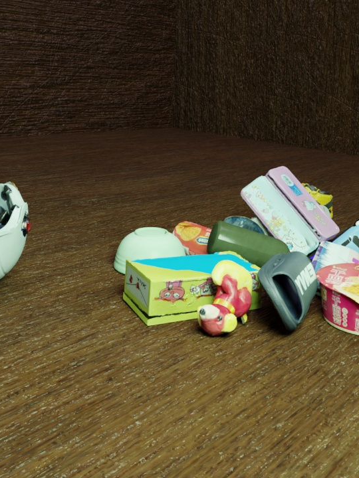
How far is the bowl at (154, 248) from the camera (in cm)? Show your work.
Edges: (113, 266), (182, 244)
Actual size parallel to the image plane: about 14.7 cm
Apparent size = sqrt((182 - 113)^2 + (266 - 244)^2) = 72 px
Focal length: about 610 px
Depth = focal length * actual size / apparent size = 610 * 14.7 / 72 = 124.5 cm
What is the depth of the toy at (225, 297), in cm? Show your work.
Edges: (236, 263), (211, 335)
Actual size parallel to the image plane: about 12.4 cm
Apparent size = sqrt((236 - 211)^2 + (335 - 263)^2) = 76 px
Depth = focal length * actual size / apparent size = 610 * 12.4 / 76 = 99.5 cm
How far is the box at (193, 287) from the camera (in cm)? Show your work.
Edges: (123, 295), (258, 281)
Actual size parallel to the image plane: about 23.6 cm
Apparent size = sqrt((258 - 123)^2 + (295 - 281)^2) = 136 px
Depth = focal length * actual size / apparent size = 610 * 23.6 / 136 = 105.9 cm
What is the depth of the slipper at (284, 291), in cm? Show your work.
Edges: (268, 259), (302, 320)
Actual size parallel to the image plane: about 12.0 cm
Apparent size = sqrt((302 - 268)^2 + (320 - 259)^2) = 70 px
Depth = focal length * actual size / apparent size = 610 * 12.0 / 70 = 104.6 cm
